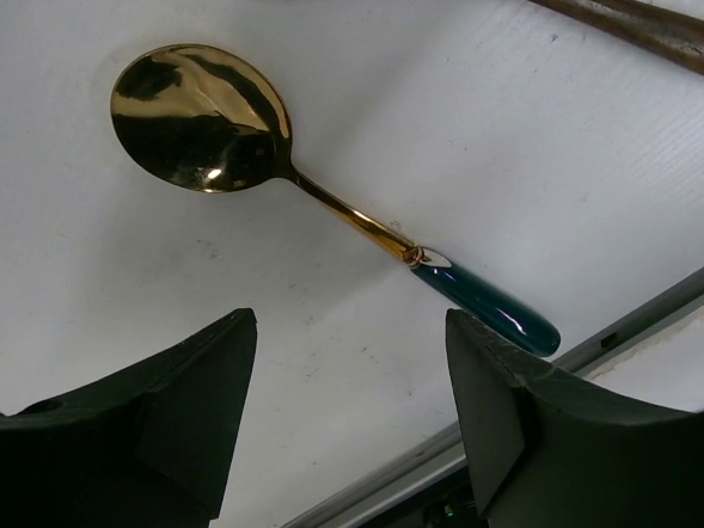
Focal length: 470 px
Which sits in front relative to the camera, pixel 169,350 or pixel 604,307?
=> Pixel 169,350 is closer to the camera.
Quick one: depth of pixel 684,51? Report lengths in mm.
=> That's 122 millimeters.
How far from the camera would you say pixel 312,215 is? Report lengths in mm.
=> Maybe 154 millimeters.
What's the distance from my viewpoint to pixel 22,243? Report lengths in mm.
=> Roughly 152 millimeters from the viewpoint.
